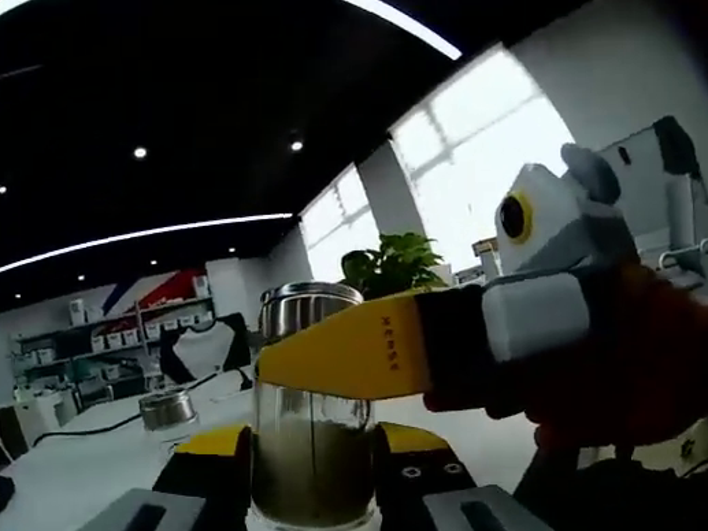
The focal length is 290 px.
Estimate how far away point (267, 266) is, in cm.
583.2
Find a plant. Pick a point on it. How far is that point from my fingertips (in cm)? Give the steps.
Where the fingertips would meet: at (309, 410), depth ≈ 12.4 cm
Plant: at (397, 267), depth ≈ 98.9 cm
Ahead = object depth - fingertip depth = 98.9 - 12.4 = 86.5 cm
Right of the fingertips ≈ 29.6 cm
Down from the fingertips ≈ -16.4 cm
Distance = √(ahead² + right² + down²) = √(86.5² + 29.6² + (-16.4)²) = 92.9 cm
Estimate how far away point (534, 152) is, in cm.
152.5
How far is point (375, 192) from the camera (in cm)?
311.4
